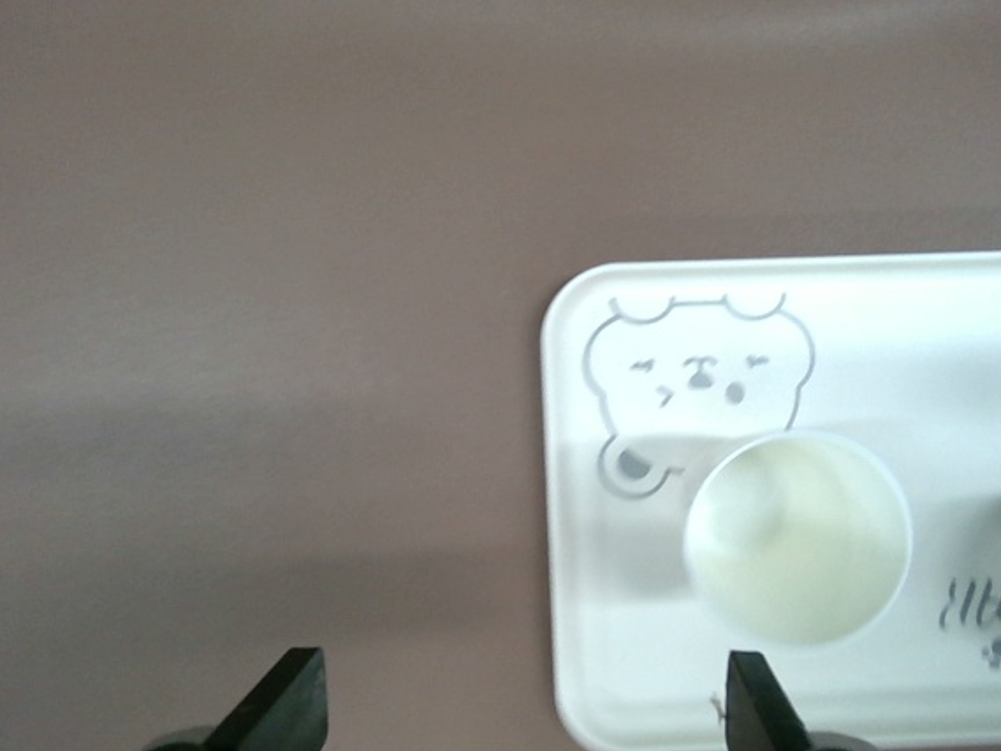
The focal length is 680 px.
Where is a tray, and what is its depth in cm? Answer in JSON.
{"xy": [975, 368], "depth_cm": 30.6}
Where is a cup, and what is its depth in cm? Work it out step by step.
Position in the image: (799, 517)
Edges: (685, 538), (912, 538)
Apparent span = 912 - 685 = 227 px
Physical span: about 9.6 cm
Distance = focal length * physical span / apparent span = 680 * 9.6 / 227 = 28.8 cm
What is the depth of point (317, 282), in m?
0.304
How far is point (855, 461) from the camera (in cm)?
30.9
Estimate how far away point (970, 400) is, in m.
0.307
